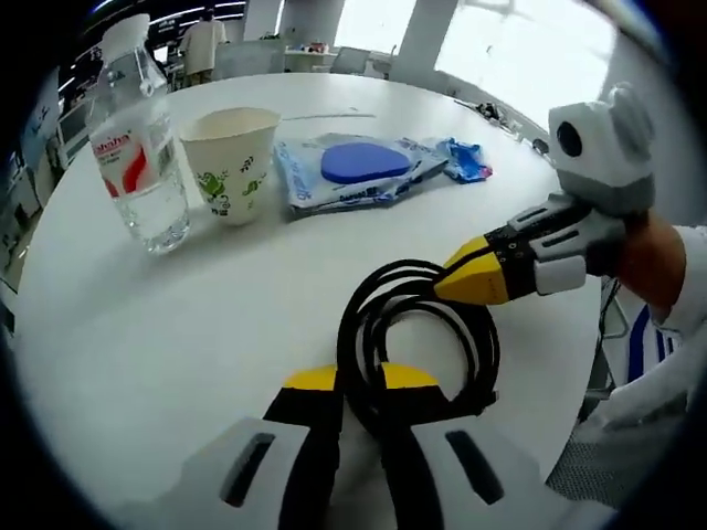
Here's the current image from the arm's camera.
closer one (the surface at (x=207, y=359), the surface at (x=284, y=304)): the surface at (x=207, y=359)
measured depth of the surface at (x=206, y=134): 123 mm
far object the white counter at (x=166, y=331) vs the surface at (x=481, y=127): the surface at (x=481, y=127)
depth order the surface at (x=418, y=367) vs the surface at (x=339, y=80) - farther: the surface at (x=339, y=80)
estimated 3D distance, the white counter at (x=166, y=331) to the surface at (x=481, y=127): 1024 mm
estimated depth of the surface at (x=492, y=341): 143 mm
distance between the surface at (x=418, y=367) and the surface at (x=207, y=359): 130 mm
